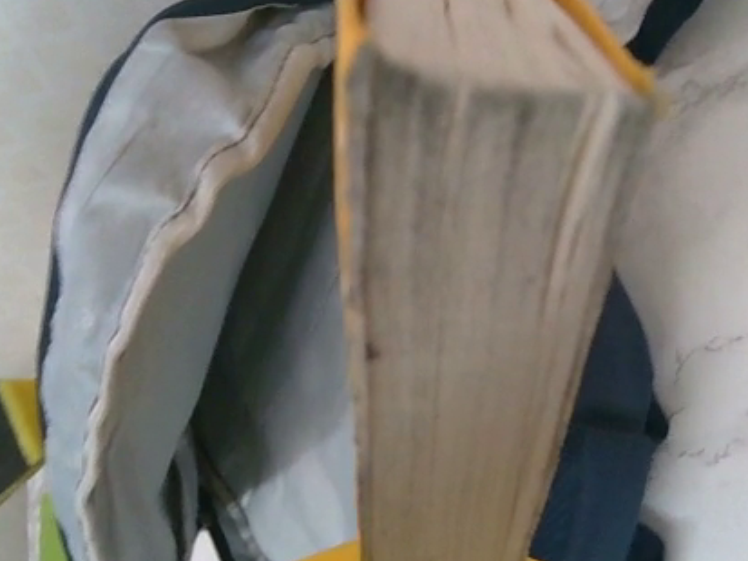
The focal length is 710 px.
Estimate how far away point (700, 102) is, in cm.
30.7
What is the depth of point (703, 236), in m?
0.30
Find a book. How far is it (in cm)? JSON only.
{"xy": [493, 111], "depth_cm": 4.2}
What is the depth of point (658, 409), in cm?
29.8
